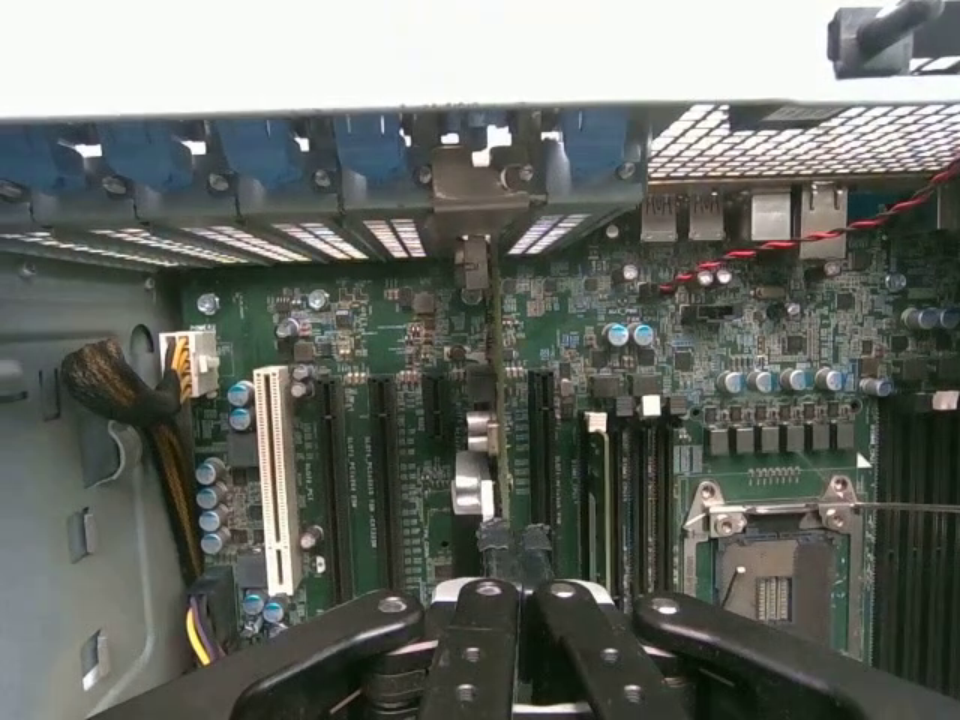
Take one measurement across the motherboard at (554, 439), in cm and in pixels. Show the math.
True size ≈ 27.6 cm
Endpoints: (196, 441), (881, 438)
Apparent size = √((881 - 196)² + (441 - 438)²) = 685 px
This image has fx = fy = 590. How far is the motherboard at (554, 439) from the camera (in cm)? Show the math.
Depth = focal length · true size / apparent size = 590 · 27.6 / 685 = 23.8 cm
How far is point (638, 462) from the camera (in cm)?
23.5
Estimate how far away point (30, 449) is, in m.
0.15
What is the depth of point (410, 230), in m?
0.15
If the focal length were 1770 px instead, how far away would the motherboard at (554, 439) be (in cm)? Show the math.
Depth = focal length · true size / apparent size = 1770 · 27.6 / 685 = 71.3 cm
